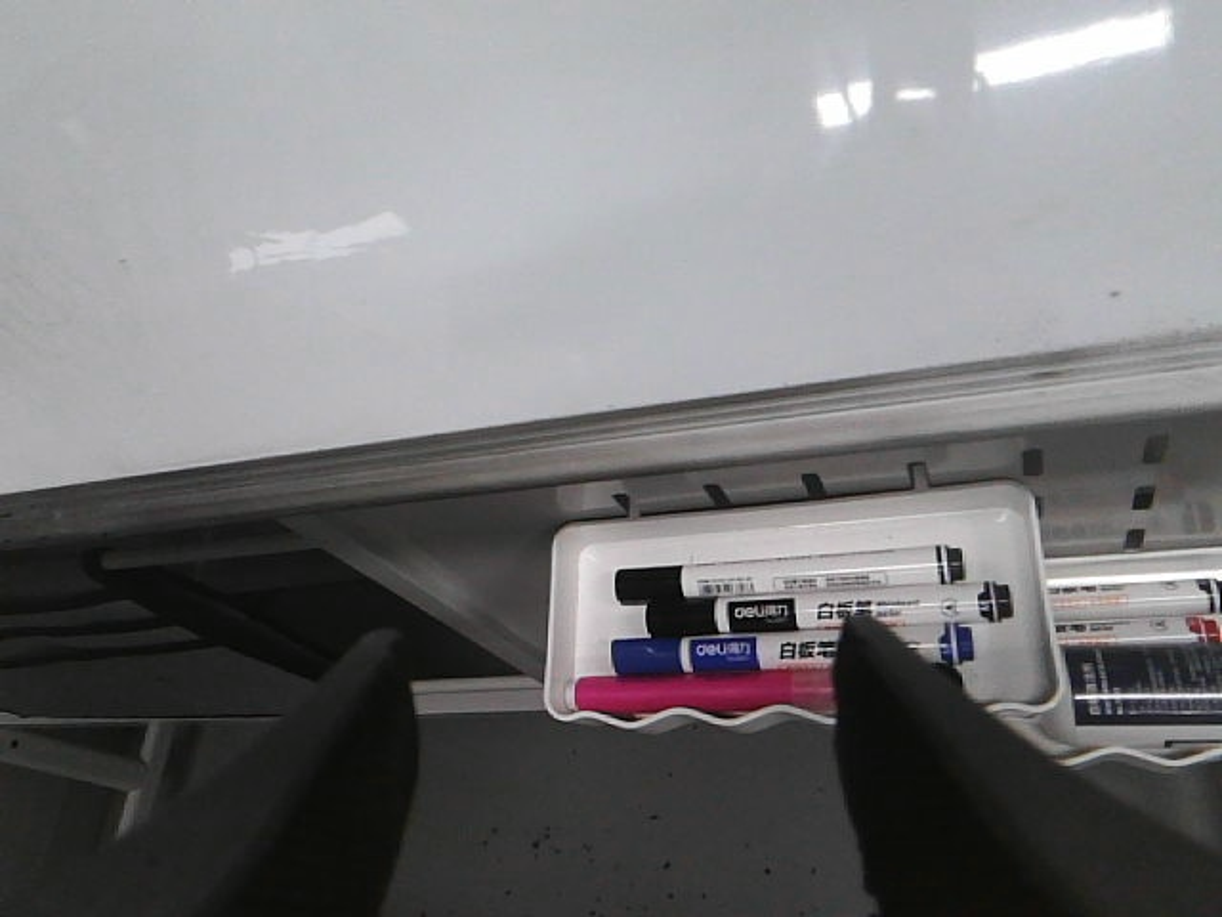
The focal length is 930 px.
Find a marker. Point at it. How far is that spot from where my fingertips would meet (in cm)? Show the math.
Where the fingertips would meet: pixel (624, 692), depth ≈ 11.7 cm
Marker: pixel (930, 564), depth ≈ 36.6 cm
Ahead = object depth - fingertip depth = 36.6 - 11.7 = 24.9 cm
Right of the fingertips ≈ 12.1 cm
Down from the fingertips ≈ 1.7 cm
Straight-line distance = √(ahead² + right² + down²) = √(24.9² + 12.1² + 1.7²) = 27.7 cm
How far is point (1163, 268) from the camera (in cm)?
20.7
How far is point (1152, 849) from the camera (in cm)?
6.6
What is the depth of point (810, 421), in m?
0.24
